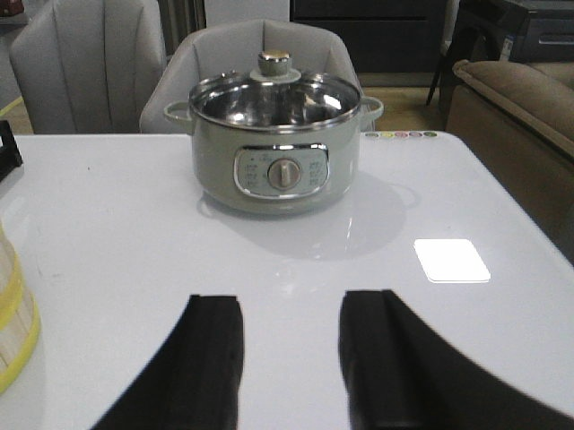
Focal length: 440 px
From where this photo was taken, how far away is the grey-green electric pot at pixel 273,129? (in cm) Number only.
52.1
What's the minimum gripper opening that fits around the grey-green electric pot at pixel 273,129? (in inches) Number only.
9.8
